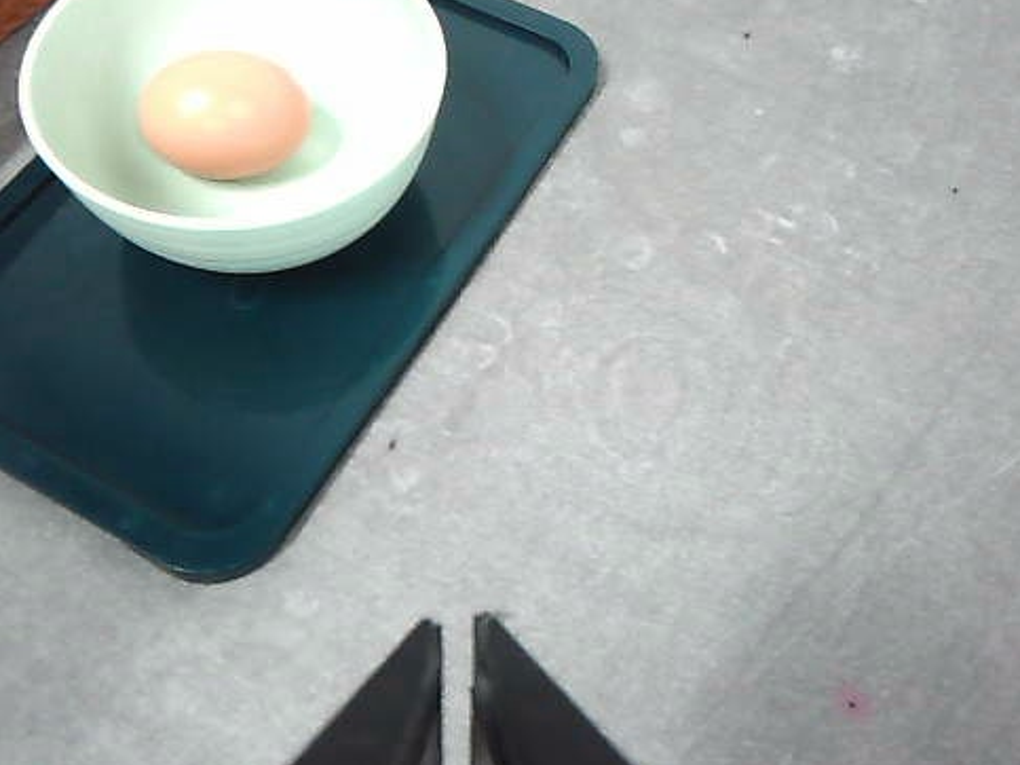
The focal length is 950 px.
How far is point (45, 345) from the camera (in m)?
0.325
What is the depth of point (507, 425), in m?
0.318
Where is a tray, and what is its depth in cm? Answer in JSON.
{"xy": [180, 402], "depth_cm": 31.5}
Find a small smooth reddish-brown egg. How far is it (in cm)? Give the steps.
Pixel: (222, 115)
Opposite edges: (140, 115), (309, 115)
Span in pixels = 309 - 140 = 169 px
Real span ≈ 5.6 cm
Distance = focal length · real span / span in pixels = 950 · 5.6 / 169 = 31.5 cm
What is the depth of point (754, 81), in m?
0.392
